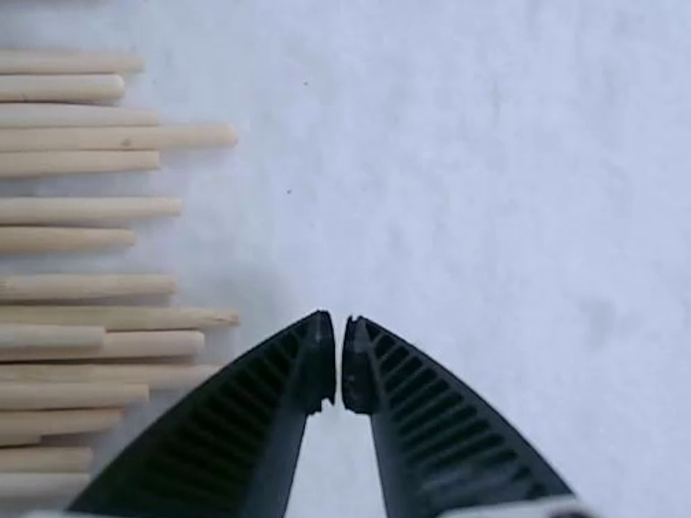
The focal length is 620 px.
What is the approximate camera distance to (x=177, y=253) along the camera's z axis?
151 millimetres

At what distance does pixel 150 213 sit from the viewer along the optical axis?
15.1 cm

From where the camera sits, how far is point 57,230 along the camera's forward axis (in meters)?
0.147

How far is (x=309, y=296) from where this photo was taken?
153mm

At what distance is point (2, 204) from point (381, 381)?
0.312 feet

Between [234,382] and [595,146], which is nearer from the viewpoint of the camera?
[234,382]

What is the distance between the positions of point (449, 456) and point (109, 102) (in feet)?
0.384

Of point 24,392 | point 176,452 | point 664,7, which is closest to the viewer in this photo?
point 176,452

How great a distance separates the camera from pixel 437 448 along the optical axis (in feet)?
0.306

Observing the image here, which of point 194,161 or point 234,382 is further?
point 194,161

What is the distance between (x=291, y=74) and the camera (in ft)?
0.531

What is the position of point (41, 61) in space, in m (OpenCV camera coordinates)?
(-0.071, -0.046, 0.150)

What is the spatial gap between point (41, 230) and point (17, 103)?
3.0 cm

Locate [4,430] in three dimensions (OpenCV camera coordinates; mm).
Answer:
(-71, 36, 134)

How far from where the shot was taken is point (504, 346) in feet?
0.525

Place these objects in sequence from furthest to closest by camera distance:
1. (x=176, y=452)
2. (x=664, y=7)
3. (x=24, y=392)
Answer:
(x=664, y=7), (x=24, y=392), (x=176, y=452)

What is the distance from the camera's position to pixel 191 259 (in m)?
0.151

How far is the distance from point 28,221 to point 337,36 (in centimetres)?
8.9

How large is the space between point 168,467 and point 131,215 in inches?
2.97

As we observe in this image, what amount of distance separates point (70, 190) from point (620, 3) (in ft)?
0.535

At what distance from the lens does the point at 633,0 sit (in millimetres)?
185

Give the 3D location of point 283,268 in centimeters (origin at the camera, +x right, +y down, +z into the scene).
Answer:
(-1.5, 0.2, 15.3)
